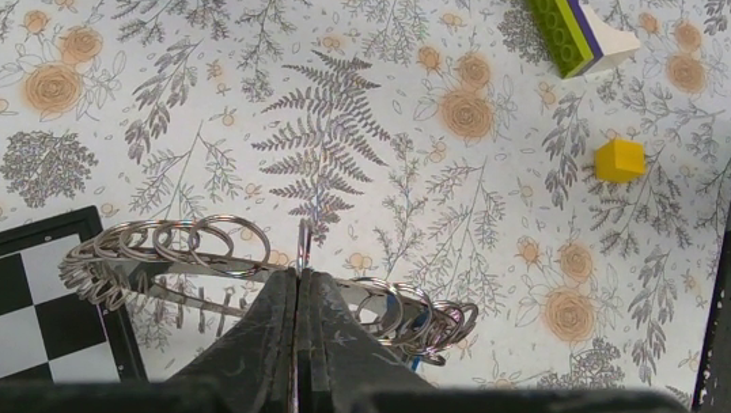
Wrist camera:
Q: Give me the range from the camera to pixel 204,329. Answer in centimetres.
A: 37.7 centimetres from the camera.
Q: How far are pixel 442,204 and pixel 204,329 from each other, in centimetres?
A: Looks like 19.6 centimetres.
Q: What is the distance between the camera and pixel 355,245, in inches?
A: Roughly 16.6 inches.
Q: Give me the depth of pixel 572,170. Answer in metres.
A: Roughly 0.485 metres.
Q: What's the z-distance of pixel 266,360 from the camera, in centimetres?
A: I'd estimate 8.5 centimetres.
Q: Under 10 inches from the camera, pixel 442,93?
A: No.
